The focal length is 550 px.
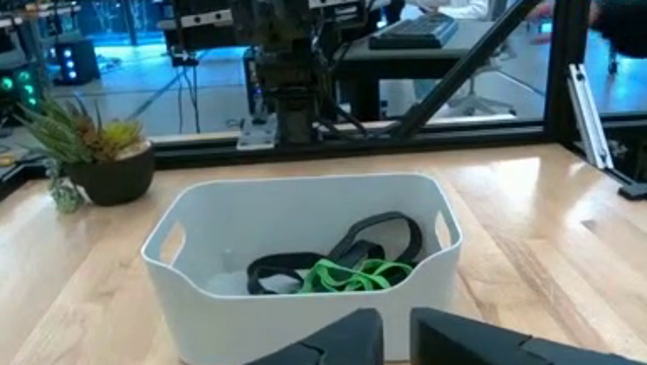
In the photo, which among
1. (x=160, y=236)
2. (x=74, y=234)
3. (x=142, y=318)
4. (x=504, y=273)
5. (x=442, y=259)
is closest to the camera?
(x=442, y=259)

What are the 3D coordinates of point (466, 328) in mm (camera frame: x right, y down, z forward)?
(22, 22, 80)

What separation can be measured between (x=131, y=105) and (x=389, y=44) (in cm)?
267.7

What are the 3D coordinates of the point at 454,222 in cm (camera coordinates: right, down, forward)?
(8.4, 2.6, 34.4)

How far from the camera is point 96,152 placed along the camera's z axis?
59.5 cm

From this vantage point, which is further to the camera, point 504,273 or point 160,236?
point 504,273

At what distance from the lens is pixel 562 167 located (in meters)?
0.66

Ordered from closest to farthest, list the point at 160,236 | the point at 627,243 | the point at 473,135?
the point at 160,236 < the point at 627,243 < the point at 473,135

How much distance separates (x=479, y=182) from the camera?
62.3 centimetres

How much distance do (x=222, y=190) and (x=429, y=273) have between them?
0.628 ft

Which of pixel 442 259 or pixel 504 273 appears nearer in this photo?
pixel 442 259

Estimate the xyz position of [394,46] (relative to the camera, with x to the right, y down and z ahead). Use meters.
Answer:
(0.152, -0.289, 1.192)

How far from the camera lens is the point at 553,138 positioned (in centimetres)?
74.4

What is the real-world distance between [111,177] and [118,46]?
3.91 metres

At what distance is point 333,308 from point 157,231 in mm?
131

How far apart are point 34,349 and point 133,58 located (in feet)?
13.53

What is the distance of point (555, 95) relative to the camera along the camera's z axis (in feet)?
2.40

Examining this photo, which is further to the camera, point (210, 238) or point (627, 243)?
point (627, 243)

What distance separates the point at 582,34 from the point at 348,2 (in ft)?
1.13

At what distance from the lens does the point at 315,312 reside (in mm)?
320

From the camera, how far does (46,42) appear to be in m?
4.03

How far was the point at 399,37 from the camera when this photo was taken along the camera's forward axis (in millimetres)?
1193

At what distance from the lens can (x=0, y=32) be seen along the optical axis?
3.93 metres
